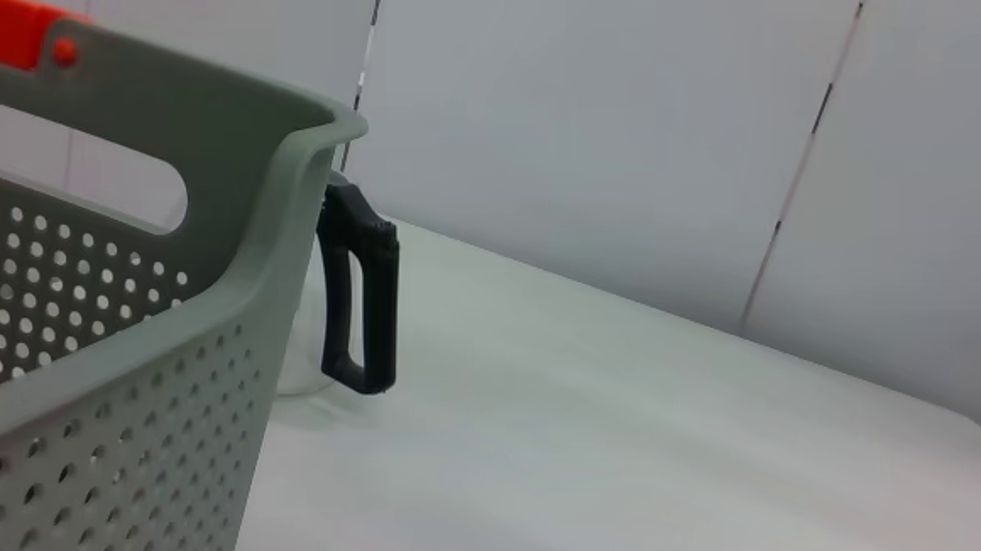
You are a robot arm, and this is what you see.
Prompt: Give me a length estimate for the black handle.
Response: Looks like 10.8 centimeters.

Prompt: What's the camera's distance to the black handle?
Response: 51.4 centimeters or so.

